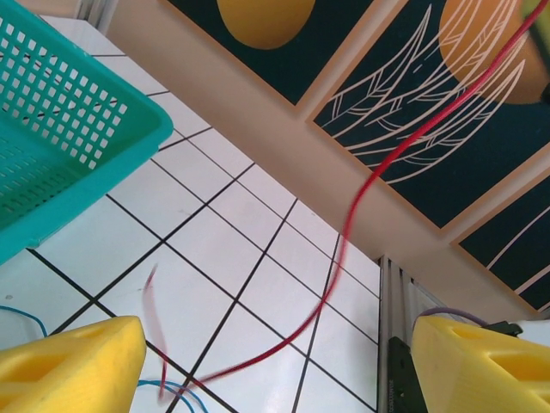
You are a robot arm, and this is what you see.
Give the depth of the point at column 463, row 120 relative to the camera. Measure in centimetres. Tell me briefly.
Looks like 54 cm.

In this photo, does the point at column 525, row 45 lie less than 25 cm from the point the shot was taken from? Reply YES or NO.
NO

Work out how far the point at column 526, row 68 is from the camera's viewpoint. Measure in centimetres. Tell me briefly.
49 cm or so.

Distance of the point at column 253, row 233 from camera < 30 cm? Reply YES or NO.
NO

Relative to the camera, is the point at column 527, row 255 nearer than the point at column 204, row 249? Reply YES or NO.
NO

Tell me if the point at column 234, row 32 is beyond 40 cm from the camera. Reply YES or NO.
YES

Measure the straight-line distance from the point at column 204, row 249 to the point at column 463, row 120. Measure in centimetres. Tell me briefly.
Somewhere around 45 cm.

